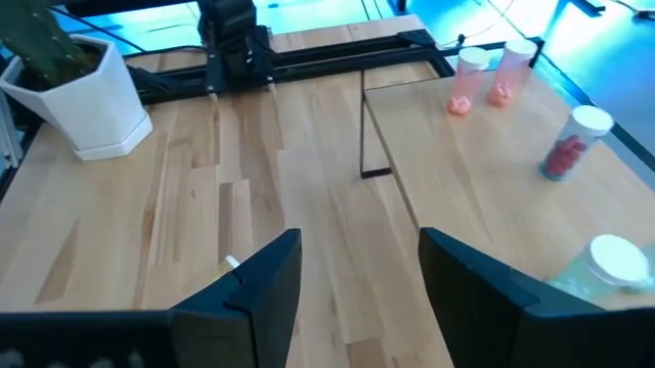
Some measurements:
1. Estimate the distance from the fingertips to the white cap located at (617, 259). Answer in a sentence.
The Euclidean distance from the gripper fingertips to the white cap located at (617, 259) is 15.3 cm.
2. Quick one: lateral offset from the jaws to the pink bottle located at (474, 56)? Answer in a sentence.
The left/right displacement of the pink bottle located at (474, 56) relative to the tool tip is 11.5 cm to the right.
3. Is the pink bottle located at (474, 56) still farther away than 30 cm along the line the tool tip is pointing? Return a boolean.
False
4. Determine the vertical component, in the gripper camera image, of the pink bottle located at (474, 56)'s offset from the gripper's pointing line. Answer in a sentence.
In tool coordinates, the vertical delta from the gripper's pointing axis to the pink bottle located at (474, 56) is 5.9 cm up.
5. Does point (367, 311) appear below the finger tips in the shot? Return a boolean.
True.
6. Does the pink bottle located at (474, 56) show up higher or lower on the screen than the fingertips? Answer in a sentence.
The pink bottle located at (474, 56) is higher in the shot.
